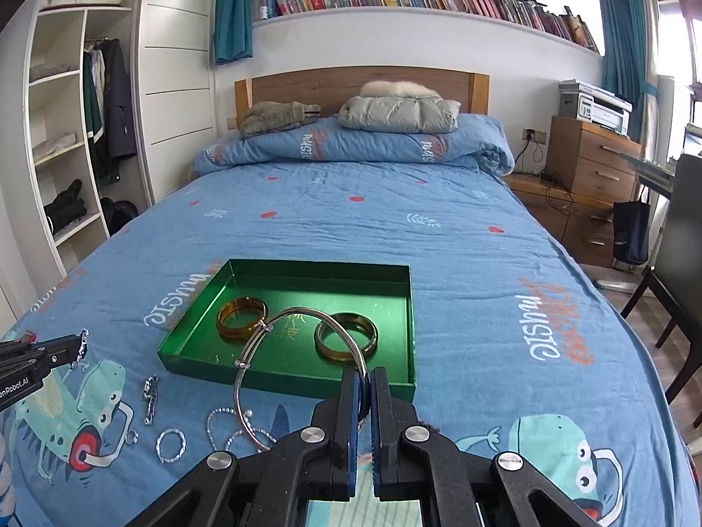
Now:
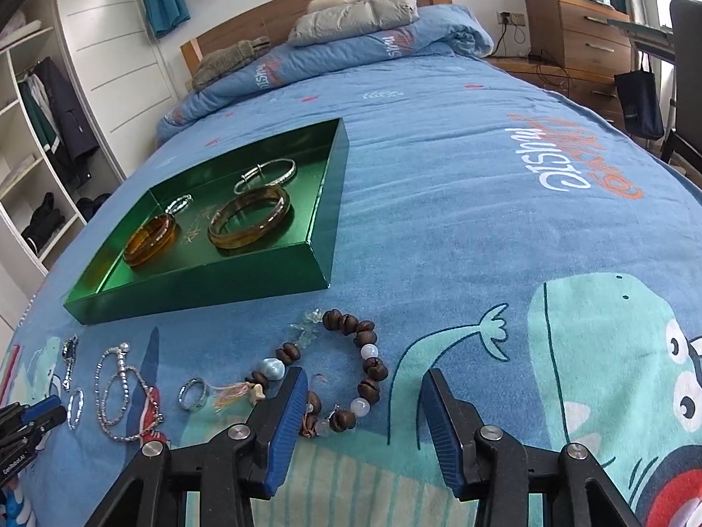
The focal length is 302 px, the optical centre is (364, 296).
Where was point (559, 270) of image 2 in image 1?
[528, 411]
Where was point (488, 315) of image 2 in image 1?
[491, 431]
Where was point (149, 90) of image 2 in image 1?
[194, 114]
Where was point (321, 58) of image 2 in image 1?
[364, 146]
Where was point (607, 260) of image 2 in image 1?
[555, 406]
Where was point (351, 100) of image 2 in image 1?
[397, 219]
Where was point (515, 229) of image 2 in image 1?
[510, 385]
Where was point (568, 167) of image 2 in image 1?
[549, 339]
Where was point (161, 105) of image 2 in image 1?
[201, 133]
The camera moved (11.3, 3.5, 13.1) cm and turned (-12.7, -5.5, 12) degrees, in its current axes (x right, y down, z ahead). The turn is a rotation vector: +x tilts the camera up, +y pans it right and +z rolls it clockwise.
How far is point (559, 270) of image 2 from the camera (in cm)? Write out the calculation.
Same point in image 1: (528, 411)
Lens distortion: too large to triangulate
Estimated depth ≈ 13.6 cm
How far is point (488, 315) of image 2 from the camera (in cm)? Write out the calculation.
Same point in image 1: (491, 431)
Lens distortion: too large to triangulate
Estimated depth ≈ 13.3 cm
